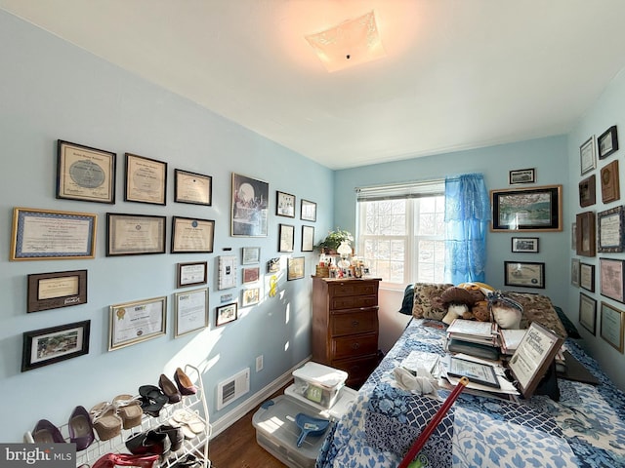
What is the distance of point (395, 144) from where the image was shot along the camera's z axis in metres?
2.57

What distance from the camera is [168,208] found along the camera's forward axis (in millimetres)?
1638

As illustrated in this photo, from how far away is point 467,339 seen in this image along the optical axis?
1.61m

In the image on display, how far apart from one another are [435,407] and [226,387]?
1.61 m

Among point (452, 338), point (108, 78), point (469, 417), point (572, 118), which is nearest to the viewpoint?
point (469, 417)

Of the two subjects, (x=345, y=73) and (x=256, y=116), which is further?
(x=256, y=116)

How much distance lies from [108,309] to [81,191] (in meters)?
0.63

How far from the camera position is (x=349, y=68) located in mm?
1410

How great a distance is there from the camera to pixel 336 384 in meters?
2.00

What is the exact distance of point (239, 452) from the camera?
1752 millimetres

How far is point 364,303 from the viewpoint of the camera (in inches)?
106

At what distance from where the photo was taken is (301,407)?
6.75 ft

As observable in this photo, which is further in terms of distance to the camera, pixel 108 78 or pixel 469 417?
pixel 108 78

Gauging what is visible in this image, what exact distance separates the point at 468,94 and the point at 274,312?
238 cm

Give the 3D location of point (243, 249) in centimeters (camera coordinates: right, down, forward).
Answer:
(-60, 13, 216)

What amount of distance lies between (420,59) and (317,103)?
27.7 inches

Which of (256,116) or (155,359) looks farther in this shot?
(256,116)

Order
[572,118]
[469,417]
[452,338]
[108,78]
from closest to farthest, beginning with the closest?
[469,417] < [108,78] < [452,338] < [572,118]

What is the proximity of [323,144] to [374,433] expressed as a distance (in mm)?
2337

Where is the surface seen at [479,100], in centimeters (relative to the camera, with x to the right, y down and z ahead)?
(116, -93, 174)

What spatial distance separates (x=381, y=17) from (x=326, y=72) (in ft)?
1.40

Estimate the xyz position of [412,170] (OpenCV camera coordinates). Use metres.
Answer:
(1.19, -0.76, 2.97)

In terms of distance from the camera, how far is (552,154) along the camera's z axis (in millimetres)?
2307
